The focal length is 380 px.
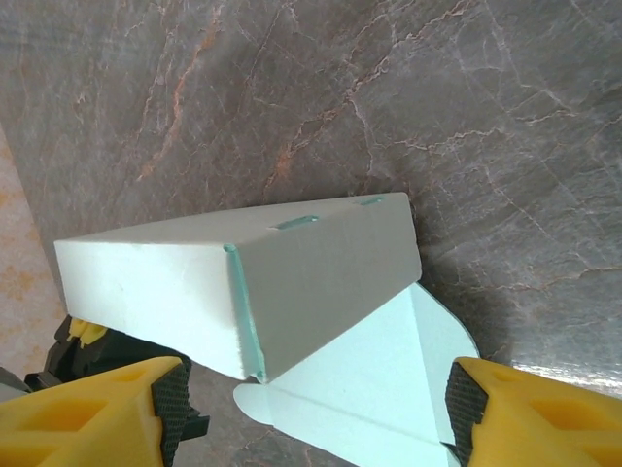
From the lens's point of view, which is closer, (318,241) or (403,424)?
(318,241)

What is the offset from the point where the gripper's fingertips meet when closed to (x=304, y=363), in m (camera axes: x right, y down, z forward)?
(-0.008, 0.059, 0.174)

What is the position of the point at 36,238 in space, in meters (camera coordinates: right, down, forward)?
(-0.478, 0.015, 0.645)

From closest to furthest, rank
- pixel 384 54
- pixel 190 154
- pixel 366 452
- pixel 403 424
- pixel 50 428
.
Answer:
pixel 50 428 → pixel 384 54 → pixel 403 424 → pixel 366 452 → pixel 190 154

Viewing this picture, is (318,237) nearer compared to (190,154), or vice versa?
(318,237)

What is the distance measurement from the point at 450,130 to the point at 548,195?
0.158 feet

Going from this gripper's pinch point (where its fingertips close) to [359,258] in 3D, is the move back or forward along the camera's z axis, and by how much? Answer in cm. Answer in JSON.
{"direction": "forward", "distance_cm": 4.6}

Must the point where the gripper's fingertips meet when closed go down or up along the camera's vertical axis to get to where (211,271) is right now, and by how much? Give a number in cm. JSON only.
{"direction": "up", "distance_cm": 2.4}

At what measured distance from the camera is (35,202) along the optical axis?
1.821 feet

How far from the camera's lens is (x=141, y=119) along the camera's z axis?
0.322 meters

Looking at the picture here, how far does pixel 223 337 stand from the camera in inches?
4.19

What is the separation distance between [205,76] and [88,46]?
174mm

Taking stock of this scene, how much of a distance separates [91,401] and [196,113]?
24.0 centimetres

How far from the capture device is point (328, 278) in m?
0.125

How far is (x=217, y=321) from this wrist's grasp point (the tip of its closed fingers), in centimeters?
3.2

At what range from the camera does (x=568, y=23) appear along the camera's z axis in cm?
13.4

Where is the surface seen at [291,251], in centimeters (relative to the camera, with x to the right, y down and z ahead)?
(-0.7, 0.6, 11.3)

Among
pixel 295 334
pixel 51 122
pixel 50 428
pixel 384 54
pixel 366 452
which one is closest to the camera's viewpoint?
pixel 50 428

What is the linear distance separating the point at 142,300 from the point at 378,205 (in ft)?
0.316

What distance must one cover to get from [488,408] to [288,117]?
188 mm

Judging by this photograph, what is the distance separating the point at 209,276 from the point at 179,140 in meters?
0.220

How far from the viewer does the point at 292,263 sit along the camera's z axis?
4.45 inches

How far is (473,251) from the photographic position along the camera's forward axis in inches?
6.89

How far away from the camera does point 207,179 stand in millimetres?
285

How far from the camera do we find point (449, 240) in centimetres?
18.1

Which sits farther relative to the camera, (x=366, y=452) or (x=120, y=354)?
(x=366, y=452)

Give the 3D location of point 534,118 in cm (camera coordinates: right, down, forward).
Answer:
(8.6, -4.4, 14.8)
